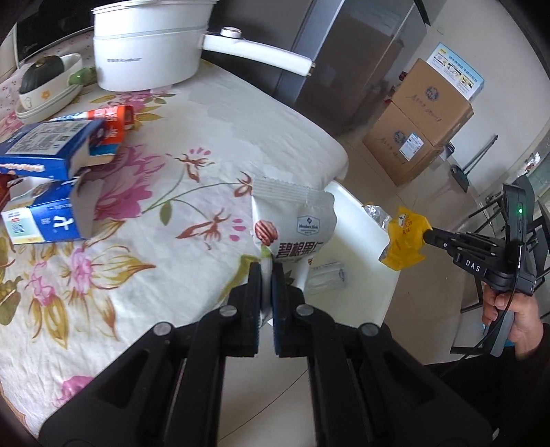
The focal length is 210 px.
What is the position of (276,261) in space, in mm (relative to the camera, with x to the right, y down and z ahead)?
(6, 25, 115)

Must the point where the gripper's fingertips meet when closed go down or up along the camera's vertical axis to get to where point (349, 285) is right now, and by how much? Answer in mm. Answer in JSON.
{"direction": "down", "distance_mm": 119}

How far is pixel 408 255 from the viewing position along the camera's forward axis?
20.5cm

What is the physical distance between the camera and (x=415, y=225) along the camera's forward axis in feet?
0.737

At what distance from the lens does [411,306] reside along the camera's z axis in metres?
0.596

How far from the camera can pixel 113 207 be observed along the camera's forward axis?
6.83 inches

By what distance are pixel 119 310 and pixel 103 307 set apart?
0.056ft

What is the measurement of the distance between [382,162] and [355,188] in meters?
0.343

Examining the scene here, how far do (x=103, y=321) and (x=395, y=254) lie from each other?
0.981 feet

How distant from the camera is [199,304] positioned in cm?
15.7

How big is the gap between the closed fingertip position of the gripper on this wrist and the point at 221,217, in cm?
9.2

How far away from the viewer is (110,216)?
0.168m

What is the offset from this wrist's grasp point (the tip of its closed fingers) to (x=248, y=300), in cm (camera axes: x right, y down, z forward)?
(-0.7, 0.0, -4.9)

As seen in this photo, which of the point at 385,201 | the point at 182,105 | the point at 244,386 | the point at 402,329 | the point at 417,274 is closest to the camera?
the point at 182,105

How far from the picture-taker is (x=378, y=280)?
340mm

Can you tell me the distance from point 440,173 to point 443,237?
1.874m

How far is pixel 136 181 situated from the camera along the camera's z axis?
0.645ft

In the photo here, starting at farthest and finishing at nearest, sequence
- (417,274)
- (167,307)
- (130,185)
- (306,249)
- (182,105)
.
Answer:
(417,274), (182,105), (130,185), (167,307), (306,249)

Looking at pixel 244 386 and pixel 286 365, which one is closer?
pixel 244 386

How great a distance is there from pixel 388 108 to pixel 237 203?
40.21 inches

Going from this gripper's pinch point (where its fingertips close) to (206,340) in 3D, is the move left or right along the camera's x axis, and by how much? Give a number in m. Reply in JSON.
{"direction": "left", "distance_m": 0.019}

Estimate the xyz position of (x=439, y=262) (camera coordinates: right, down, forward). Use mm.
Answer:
(872, 234, 776)

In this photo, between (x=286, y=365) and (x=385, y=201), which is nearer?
(x=286, y=365)

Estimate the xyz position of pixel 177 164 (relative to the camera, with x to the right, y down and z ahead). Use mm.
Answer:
(-101, -60, 223)

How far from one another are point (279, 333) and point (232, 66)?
2.317ft

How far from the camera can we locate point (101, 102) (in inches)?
9.57

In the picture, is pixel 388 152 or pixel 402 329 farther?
pixel 388 152
